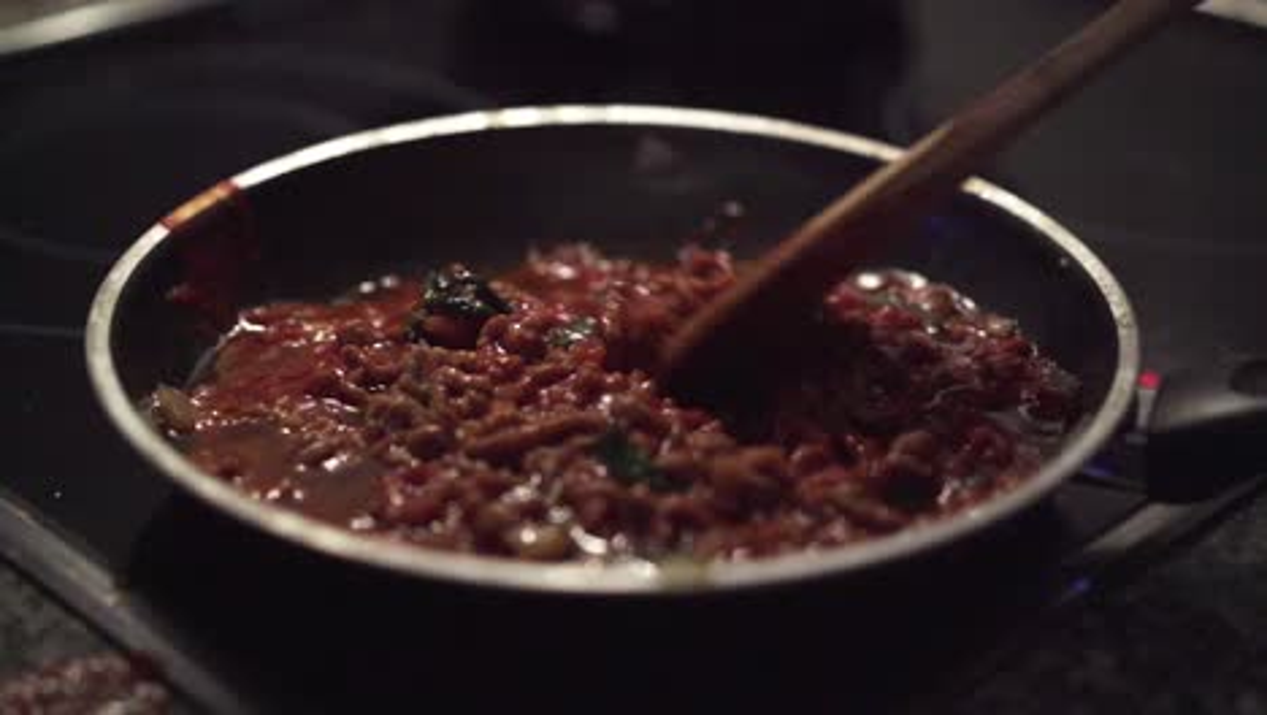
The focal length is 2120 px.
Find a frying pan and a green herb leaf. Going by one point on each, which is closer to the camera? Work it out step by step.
Frying pan: pixel (615, 212), depth ≈ 61.3 cm
Green herb leaf: pixel (461, 293), depth ≈ 53.4 cm
Compare the depths: 53.4 < 61.3
Closer: green herb leaf
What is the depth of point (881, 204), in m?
0.498
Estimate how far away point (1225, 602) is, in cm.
45.9
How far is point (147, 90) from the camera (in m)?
0.686
